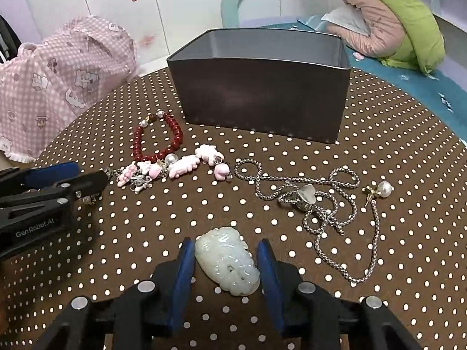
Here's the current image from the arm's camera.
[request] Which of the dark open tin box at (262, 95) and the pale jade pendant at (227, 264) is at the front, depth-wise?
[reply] the pale jade pendant
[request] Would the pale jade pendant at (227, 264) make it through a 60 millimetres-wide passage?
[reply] yep
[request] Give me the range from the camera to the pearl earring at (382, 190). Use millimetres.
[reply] around 132 millimetres
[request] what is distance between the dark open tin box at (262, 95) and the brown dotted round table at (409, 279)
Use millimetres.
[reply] around 167 millimetres
